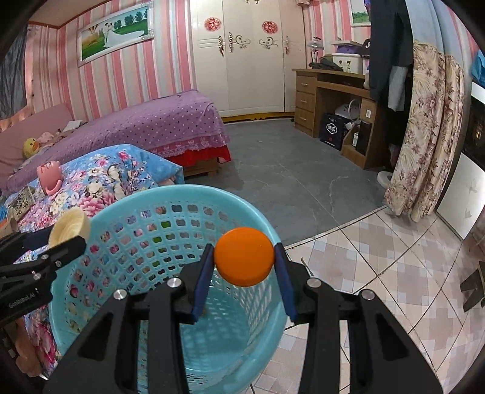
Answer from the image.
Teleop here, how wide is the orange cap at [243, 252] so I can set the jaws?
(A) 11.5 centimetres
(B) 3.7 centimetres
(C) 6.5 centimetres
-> (B)
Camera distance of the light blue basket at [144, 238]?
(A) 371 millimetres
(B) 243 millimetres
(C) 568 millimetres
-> (B)
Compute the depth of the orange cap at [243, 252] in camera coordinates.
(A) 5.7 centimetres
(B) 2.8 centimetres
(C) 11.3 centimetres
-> (C)
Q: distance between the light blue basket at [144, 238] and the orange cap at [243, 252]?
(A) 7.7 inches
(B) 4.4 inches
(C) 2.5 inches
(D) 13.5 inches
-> (A)
